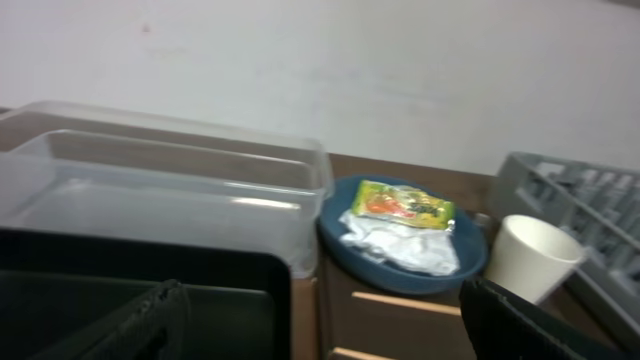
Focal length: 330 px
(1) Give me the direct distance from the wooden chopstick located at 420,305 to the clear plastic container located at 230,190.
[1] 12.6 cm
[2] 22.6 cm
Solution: [2] 22.6 cm
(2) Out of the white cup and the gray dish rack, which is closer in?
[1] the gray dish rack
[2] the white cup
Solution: [2] the white cup
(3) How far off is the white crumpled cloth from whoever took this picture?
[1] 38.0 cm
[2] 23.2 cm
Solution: [1] 38.0 cm
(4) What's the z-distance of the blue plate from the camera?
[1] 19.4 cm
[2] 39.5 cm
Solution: [2] 39.5 cm
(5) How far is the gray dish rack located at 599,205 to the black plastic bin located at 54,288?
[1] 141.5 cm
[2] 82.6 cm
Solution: [2] 82.6 cm
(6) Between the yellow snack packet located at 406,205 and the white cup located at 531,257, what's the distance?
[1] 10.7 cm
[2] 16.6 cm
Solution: [2] 16.6 cm
